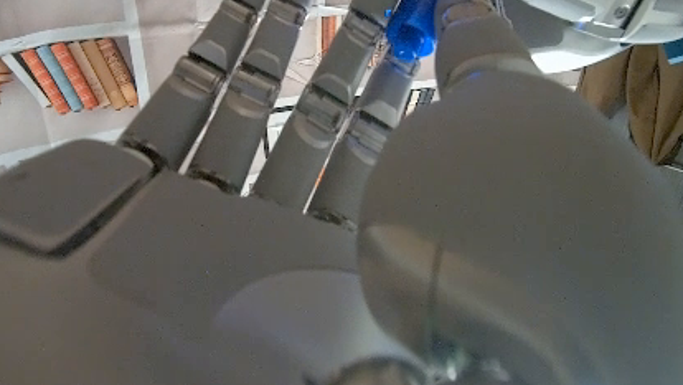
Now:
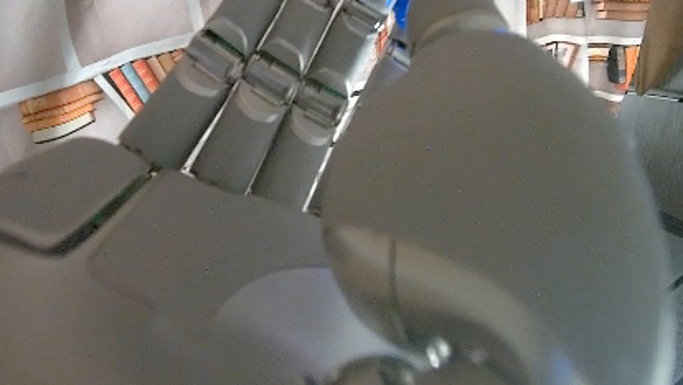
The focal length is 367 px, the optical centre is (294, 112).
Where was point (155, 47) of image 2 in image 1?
[79, 32]
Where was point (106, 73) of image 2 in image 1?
[17, 53]
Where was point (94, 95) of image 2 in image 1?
[1, 75]
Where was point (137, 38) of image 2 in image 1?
[57, 20]
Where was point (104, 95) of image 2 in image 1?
[13, 76]
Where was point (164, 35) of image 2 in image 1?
[90, 20]
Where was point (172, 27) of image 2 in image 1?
[100, 13]
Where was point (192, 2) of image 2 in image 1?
out of view
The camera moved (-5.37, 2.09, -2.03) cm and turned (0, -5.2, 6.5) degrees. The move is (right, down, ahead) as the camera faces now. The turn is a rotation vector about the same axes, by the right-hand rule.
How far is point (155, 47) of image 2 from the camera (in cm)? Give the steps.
Same point in image 1: (79, 32)
Lens distortion: small, but non-square pixels can throw off triangulation
Depth ~ 58.2 cm
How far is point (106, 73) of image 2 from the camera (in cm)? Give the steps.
Same point in image 1: (17, 53)
Lens distortion: small
Without the rotation = (17, 53) rotated by (0, 5.2, -6.5) degrees = (62, 85)
Shift in x = 62 - 106 = -44 px
Pixels from centre = 62 - 294 = -232 px
Depth = (focal length * move right - pixels from centre * move ahead) / shift = (367 * (-5.37) - (-232) * (-2.03)) / (-44) = (-1970.79 - 470.96) / (-44) = -2441.75 / (-44) = 55.5 cm
